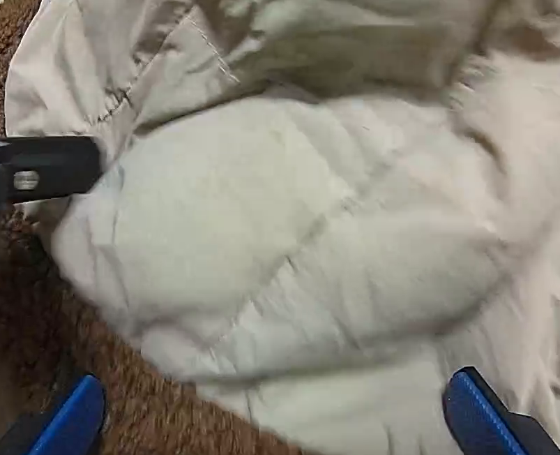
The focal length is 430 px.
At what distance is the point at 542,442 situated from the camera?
0.071 meters

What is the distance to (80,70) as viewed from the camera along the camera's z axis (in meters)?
0.143

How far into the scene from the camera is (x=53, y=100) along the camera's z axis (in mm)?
143

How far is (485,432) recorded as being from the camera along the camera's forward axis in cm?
8.4

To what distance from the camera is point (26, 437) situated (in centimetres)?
7.4
